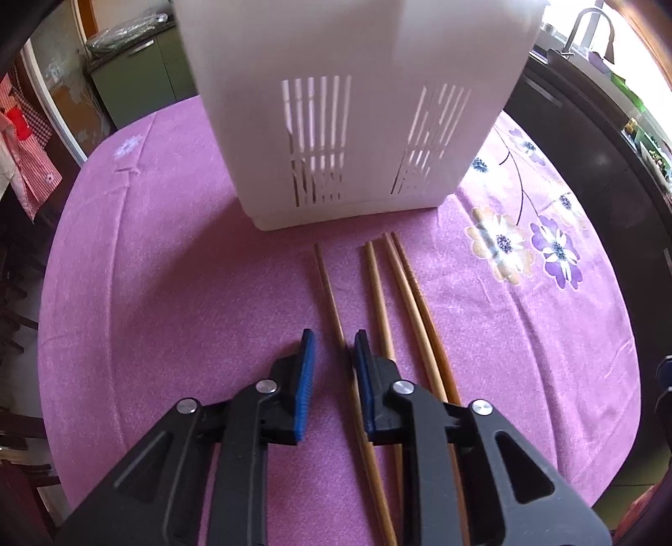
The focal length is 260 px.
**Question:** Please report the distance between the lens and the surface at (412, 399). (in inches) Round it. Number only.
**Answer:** 3

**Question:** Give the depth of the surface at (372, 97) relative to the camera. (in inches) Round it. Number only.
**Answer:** 3

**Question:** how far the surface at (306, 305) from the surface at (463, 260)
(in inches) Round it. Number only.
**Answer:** 4

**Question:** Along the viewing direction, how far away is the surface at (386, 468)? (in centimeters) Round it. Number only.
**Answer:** 10

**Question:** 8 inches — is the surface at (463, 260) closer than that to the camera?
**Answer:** yes

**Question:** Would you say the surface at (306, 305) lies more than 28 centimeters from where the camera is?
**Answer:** no

